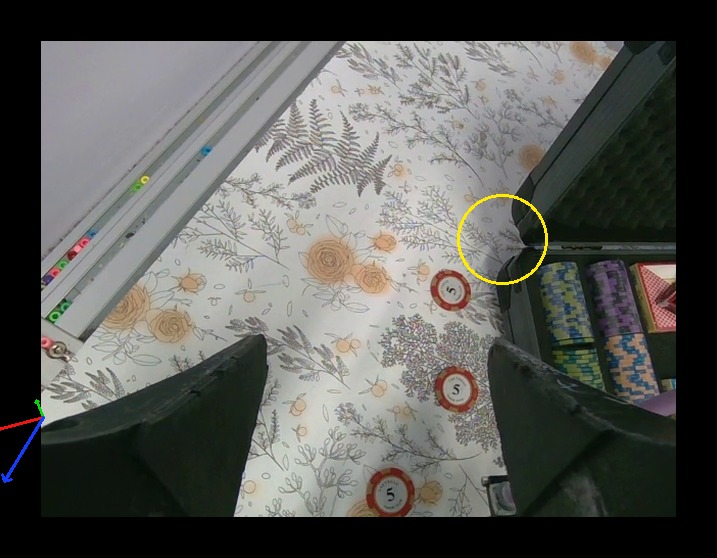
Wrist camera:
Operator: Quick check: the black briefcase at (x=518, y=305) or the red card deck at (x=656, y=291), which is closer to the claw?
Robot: black briefcase
